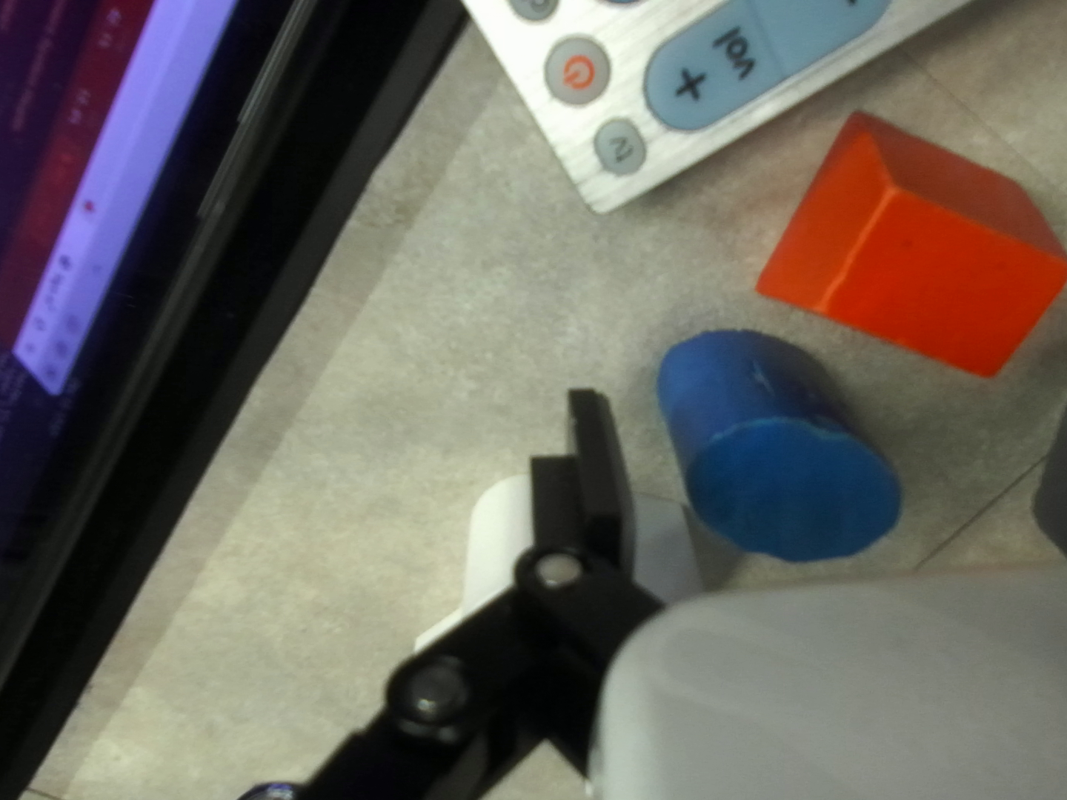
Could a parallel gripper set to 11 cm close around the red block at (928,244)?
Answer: Yep.
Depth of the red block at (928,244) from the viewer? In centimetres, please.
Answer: Estimated at 13.6 cm.
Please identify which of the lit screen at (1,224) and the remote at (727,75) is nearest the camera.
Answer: The closer one is the remote.
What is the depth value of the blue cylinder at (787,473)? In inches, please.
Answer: 5.9 in, roughly.
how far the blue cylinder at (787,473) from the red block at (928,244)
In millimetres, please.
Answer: Just about 47 mm.
